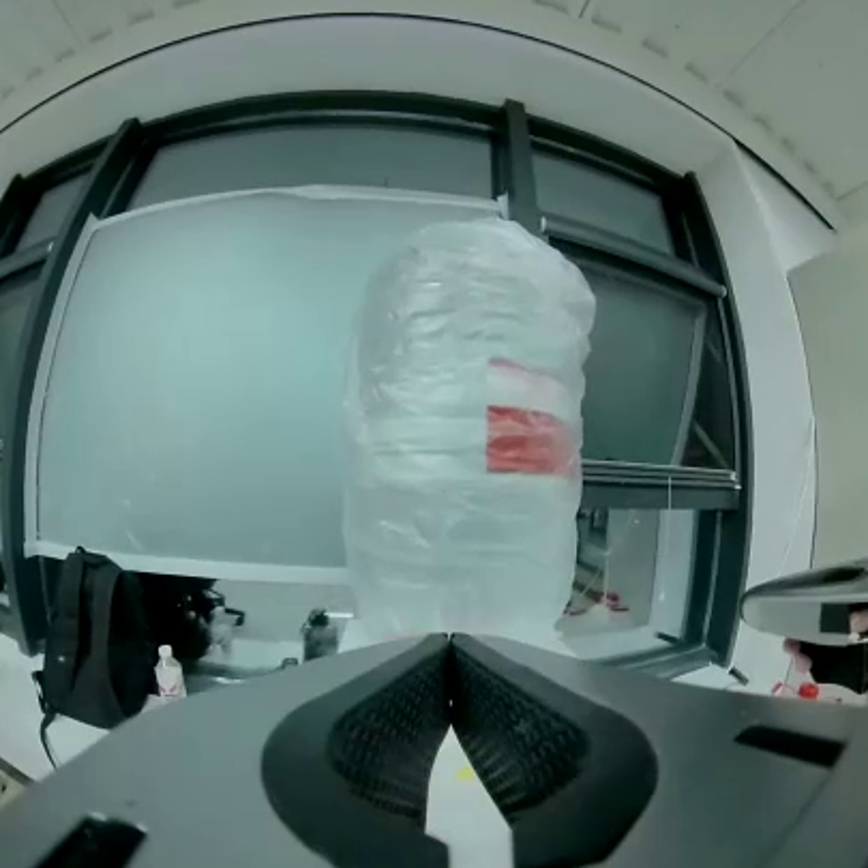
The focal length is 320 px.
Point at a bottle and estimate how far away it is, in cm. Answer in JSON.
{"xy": [466, 438], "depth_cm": 25.8}
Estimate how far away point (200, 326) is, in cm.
77.9
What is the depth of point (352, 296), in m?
0.85
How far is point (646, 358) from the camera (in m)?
1.09
